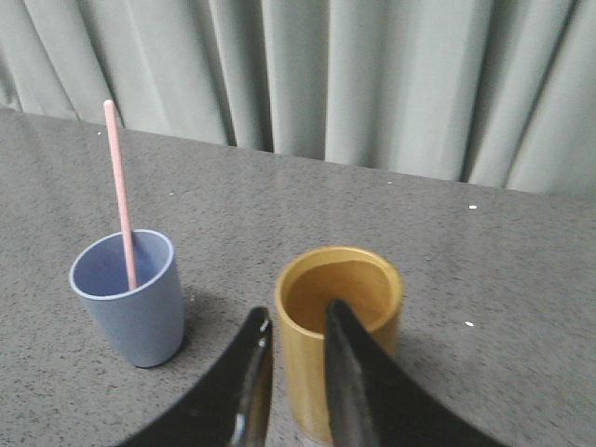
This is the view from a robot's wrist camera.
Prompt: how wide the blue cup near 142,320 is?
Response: 6.9 centimeters

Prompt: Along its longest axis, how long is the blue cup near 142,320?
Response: 11.5 centimeters

